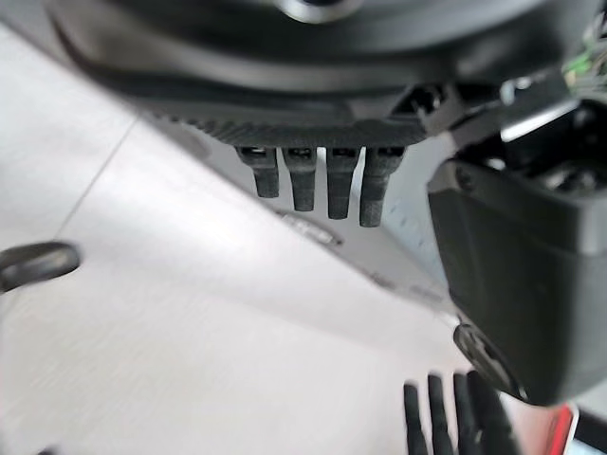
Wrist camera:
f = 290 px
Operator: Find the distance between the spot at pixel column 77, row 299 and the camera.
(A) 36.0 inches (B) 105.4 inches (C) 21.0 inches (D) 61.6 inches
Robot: C
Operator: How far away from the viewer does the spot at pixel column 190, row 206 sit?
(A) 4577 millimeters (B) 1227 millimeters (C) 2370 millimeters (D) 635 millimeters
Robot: D
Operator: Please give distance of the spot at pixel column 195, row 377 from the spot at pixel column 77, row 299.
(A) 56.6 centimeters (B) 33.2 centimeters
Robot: B
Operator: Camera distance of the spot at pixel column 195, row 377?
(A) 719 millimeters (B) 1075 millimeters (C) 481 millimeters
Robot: A
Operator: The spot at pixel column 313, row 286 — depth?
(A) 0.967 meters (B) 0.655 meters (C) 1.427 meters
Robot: A
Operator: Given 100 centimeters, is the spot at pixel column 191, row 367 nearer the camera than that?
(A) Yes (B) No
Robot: A
